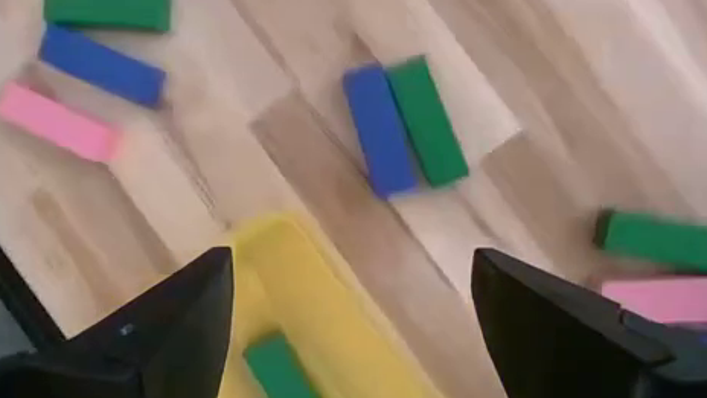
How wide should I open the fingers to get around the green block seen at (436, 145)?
About 2.4 cm.
